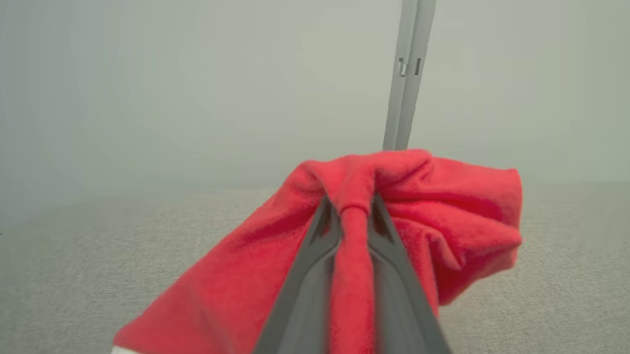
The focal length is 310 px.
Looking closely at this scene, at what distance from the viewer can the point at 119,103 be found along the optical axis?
2.078 feet

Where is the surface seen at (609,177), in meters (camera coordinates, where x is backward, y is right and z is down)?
(-0.813, 0.879, 0.000)

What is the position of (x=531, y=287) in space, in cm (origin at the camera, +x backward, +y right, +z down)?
(-26.8, 20.6, 10.5)

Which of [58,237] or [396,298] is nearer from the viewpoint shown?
[396,298]

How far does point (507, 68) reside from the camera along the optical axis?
647 millimetres

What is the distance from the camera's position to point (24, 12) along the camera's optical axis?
54.5 centimetres

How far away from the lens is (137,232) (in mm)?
342

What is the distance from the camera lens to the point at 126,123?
65.3 cm

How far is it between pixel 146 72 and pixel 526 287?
0.69 meters

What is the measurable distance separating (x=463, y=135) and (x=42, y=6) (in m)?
0.88

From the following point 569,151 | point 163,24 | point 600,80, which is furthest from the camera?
point 569,151

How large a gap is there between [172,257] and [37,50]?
0.55 meters

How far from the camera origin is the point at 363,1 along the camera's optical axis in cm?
56.4

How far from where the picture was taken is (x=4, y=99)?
0.61m

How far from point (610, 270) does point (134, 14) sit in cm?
78.8

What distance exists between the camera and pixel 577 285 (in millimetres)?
268

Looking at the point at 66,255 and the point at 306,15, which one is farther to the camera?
the point at 306,15

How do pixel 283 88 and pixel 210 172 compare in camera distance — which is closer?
pixel 283 88

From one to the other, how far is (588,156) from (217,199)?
96.9 centimetres

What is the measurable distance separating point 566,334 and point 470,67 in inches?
22.72

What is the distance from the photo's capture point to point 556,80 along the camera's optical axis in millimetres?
664

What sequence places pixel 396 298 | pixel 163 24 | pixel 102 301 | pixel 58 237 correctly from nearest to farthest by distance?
1. pixel 396 298
2. pixel 102 301
3. pixel 58 237
4. pixel 163 24

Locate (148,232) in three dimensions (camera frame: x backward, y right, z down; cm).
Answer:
(-34.3, -18.0, 6.0)
